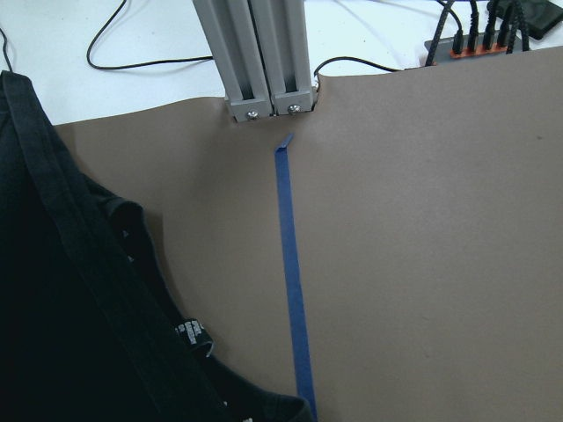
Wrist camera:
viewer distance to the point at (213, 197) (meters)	0.303
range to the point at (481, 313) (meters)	0.246
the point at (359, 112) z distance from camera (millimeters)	316
